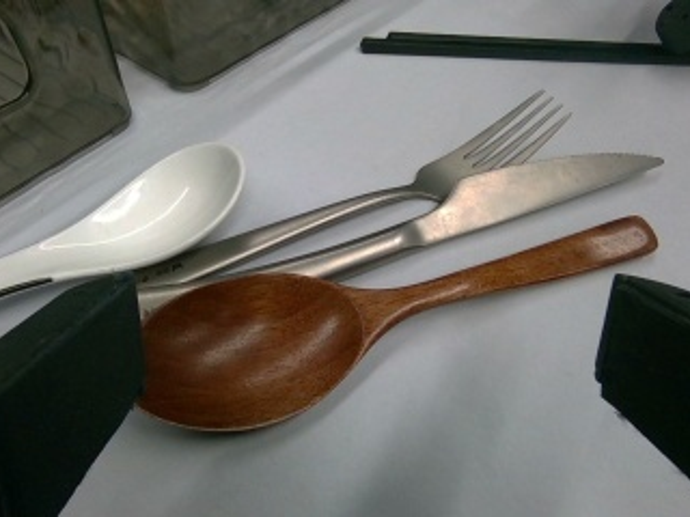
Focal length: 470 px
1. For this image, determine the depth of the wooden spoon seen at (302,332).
approx. 13.4 centimetres
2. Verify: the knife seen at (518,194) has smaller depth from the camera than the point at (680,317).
no
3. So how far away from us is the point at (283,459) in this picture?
approx. 12.1 centimetres
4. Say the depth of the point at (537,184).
approx. 18.2 centimetres
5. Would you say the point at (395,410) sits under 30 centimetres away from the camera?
yes
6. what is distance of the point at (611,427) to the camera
approx. 13.6 centimetres
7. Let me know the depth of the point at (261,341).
approx. 13.2 centimetres
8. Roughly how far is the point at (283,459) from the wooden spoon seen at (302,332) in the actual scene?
approx. 3.4 centimetres
